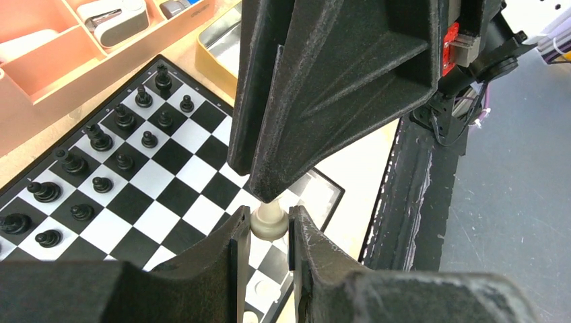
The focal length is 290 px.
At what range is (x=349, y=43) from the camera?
0.304 ft

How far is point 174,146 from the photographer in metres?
0.315

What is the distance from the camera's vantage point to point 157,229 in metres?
0.286

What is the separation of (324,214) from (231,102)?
0.592 ft

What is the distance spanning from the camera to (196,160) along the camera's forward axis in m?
0.319

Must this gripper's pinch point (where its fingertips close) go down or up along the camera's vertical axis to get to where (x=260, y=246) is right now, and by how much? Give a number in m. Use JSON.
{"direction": "down", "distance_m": 0.064}

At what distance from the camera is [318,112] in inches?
4.01

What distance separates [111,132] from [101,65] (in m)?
0.068

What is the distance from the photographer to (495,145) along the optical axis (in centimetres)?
49.9

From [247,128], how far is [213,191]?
0.219m

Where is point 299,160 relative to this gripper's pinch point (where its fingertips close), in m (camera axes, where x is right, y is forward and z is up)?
(0.012, -0.039, 0.026)

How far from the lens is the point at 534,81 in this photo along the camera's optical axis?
0.597 meters

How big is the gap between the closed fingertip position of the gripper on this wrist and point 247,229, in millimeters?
33

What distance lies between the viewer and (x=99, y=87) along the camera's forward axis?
0.315 metres

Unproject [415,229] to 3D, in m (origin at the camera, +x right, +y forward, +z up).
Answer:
(0.172, 0.396, -0.090)

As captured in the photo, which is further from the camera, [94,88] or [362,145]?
[362,145]

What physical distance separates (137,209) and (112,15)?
20.5 centimetres

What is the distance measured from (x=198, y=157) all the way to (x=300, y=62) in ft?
0.854

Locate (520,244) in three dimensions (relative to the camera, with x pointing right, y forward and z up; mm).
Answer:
(361, 448, -126)

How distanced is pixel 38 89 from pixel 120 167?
0.378 feet

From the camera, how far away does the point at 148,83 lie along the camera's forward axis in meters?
0.327

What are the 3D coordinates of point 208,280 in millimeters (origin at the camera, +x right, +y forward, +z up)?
(-17, 61, -25)

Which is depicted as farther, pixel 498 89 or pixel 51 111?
pixel 498 89

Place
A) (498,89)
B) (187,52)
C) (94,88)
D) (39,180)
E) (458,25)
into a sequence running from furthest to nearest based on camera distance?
(498,89) > (187,52) > (94,88) > (39,180) > (458,25)

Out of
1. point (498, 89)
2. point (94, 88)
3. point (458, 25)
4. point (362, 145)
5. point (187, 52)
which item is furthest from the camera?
point (498, 89)

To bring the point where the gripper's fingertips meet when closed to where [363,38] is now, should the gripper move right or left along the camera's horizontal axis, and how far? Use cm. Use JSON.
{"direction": "right", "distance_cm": 3.2}

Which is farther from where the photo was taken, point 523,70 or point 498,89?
point 523,70
